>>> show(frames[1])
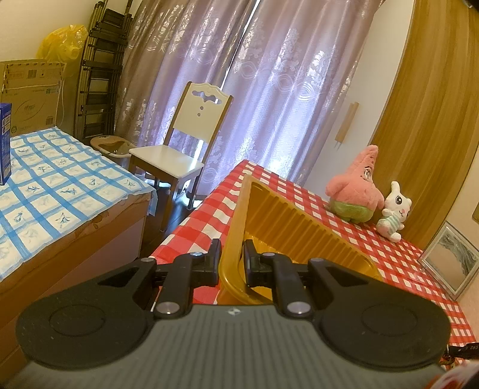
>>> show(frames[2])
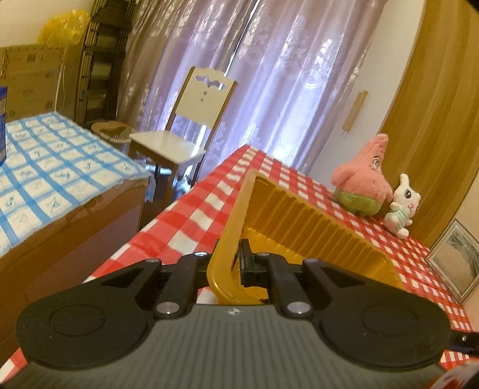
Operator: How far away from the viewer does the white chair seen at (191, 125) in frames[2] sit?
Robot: 1539 millimeters
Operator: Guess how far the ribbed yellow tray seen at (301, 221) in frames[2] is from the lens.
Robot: 278 millimeters
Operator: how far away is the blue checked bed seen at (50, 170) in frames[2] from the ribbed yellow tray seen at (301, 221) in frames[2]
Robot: 785 millimeters
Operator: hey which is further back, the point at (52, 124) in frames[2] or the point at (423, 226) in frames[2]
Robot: the point at (52, 124) in frames[2]
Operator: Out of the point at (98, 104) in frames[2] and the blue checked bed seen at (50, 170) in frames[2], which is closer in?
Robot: the blue checked bed seen at (50, 170) in frames[2]
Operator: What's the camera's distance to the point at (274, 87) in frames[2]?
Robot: 1358 millimeters
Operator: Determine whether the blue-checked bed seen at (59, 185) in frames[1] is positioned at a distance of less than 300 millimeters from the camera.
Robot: no
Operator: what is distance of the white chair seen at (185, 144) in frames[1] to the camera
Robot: 1615 millimeters
